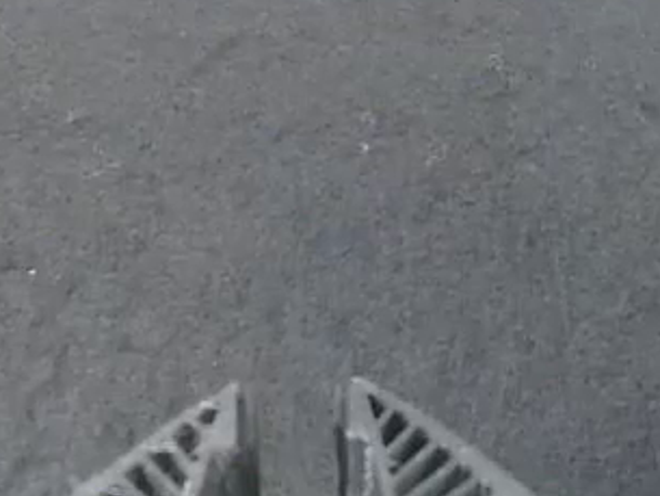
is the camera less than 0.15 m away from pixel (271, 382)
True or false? false
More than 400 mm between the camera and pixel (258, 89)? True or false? false
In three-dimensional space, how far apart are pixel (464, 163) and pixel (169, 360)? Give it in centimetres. That's roughly 9.3 cm.
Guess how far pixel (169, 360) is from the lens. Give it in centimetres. Close to 23.8 cm.
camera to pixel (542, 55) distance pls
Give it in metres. 0.281 m.
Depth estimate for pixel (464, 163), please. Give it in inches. It's roughly 10.3 in from the lens.
